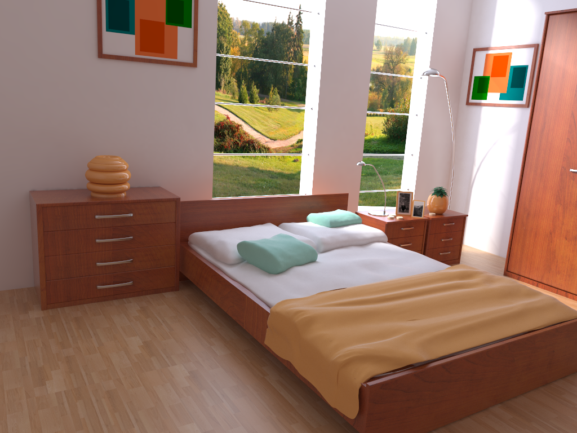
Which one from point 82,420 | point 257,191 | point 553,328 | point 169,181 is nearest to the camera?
point 82,420

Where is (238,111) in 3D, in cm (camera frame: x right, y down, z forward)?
(-59, -124, 590)

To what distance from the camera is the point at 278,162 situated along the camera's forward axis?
6.25 m

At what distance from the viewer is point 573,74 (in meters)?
3.46

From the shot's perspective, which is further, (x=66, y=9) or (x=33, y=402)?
(x=66, y=9)

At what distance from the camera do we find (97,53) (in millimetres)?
3083

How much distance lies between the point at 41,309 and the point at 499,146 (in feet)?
12.7

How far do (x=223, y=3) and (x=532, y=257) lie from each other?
4.10 meters

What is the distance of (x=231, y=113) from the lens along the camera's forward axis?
5.87 m

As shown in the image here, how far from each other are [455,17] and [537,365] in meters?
3.41

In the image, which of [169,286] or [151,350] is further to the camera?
[169,286]

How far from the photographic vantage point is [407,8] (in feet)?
20.4

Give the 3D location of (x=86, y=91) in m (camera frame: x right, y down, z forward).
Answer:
(-1.25, -0.78, 3.10)

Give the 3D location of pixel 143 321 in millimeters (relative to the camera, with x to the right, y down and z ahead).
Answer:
(-813, 586, 2799)

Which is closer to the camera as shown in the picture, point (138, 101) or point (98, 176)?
point (98, 176)

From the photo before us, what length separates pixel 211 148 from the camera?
11.9ft

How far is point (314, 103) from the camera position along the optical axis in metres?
4.05

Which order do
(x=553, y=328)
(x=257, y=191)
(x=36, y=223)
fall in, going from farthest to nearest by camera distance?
1. (x=257, y=191)
2. (x=36, y=223)
3. (x=553, y=328)

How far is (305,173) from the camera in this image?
4.23 m

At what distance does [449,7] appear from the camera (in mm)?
4511

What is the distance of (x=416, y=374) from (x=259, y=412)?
655 millimetres

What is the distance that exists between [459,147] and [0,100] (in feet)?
12.7

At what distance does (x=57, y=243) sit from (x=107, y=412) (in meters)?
1.20
